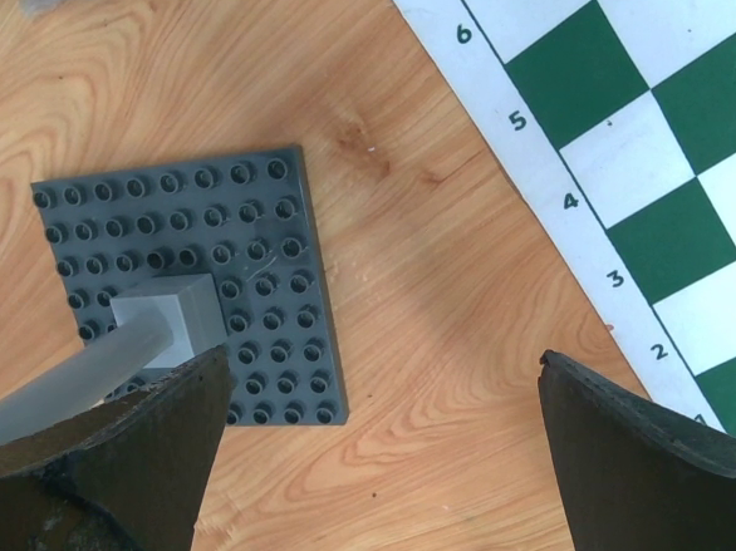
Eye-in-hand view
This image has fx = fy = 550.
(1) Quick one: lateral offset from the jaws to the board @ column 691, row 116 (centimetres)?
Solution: right 10.9 cm
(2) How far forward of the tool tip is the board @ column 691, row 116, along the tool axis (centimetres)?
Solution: around 9.1 cm
